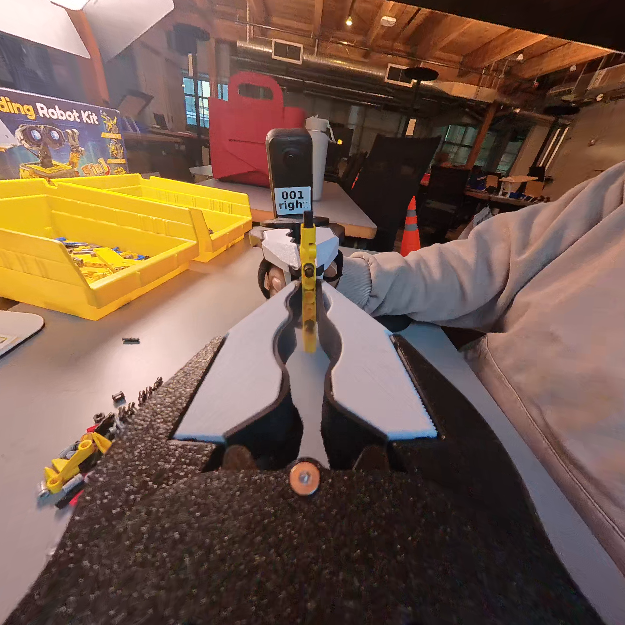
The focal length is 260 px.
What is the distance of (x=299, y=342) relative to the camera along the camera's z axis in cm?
34.1

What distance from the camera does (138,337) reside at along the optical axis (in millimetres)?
306

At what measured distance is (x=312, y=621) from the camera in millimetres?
37

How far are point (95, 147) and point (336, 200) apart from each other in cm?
74.7

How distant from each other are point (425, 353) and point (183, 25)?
6189 millimetres

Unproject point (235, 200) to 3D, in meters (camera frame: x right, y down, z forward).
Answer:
(-0.183, -0.267, 0.624)

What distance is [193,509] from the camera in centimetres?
4.8

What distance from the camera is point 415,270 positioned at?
383mm

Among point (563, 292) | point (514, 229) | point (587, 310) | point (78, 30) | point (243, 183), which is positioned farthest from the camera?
point (243, 183)

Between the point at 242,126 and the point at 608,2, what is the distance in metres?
4.783

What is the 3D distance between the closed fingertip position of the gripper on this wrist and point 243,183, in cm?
103.3

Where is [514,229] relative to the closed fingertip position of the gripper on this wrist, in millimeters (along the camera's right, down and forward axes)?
(274, -98, 203)

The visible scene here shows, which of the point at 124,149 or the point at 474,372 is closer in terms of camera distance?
the point at 474,372

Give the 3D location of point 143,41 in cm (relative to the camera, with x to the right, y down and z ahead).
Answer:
(-248.3, -399.2, 385.8)

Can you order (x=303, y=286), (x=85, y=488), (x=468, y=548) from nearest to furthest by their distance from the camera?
(x=468, y=548) < (x=303, y=286) < (x=85, y=488)

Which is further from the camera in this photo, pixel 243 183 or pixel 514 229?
pixel 243 183

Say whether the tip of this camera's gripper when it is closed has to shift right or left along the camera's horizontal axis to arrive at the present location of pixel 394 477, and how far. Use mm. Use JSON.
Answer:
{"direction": "right", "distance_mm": 16}

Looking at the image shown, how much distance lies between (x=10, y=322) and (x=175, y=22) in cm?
639.3

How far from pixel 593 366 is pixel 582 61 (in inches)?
277.50

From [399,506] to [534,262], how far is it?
39.3cm

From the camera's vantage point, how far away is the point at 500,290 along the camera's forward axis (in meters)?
0.373

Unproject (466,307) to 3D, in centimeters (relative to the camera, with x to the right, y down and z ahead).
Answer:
(22.6, -0.7, 38.5)

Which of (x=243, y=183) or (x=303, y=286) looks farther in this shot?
(x=243, y=183)

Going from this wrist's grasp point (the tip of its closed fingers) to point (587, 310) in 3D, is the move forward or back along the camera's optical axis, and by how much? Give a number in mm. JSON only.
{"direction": "forward", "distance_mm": 91}

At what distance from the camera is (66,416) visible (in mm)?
215

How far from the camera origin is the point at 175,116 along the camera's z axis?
171.42 inches

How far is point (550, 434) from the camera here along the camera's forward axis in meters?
0.241
